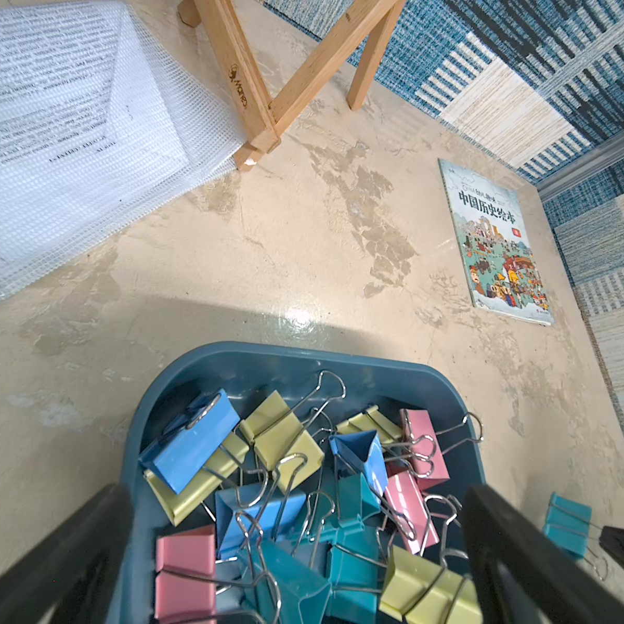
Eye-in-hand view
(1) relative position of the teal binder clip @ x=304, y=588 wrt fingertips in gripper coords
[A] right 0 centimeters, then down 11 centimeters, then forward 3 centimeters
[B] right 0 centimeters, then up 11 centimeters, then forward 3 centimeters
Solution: [A]
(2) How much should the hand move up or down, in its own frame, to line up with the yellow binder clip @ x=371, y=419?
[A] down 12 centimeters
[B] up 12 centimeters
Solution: [A]
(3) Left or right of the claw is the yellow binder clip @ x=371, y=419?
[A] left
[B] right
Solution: [B]
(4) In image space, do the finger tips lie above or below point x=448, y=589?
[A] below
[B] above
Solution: [B]
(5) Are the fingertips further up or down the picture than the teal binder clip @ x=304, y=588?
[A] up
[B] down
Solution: [A]
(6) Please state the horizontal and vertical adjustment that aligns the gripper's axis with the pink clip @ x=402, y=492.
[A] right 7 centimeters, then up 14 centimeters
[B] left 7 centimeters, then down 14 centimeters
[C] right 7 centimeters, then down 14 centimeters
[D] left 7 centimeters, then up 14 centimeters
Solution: [C]
